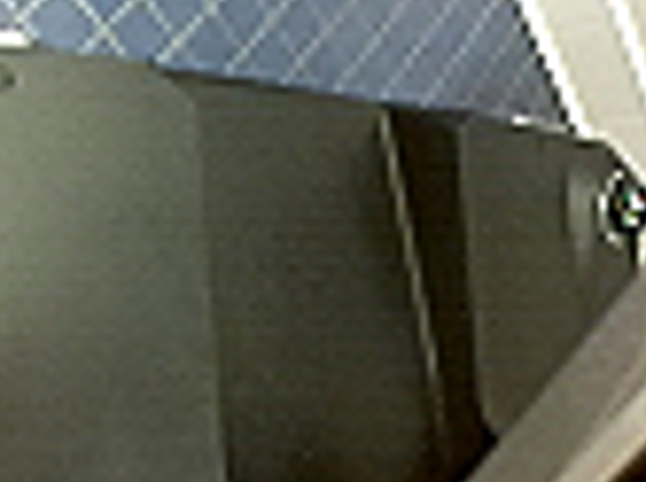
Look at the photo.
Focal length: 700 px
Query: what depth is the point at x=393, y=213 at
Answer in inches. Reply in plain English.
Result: I'd say 18.3 inches.
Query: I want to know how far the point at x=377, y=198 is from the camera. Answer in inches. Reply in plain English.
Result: About 18.0 inches.
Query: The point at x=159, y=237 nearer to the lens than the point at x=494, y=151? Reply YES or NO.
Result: YES
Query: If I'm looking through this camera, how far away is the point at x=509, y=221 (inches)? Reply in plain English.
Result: It's 19.3 inches away.
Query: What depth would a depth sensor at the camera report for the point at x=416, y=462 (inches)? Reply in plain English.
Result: The camera is 17.1 inches from the point at x=416, y=462.
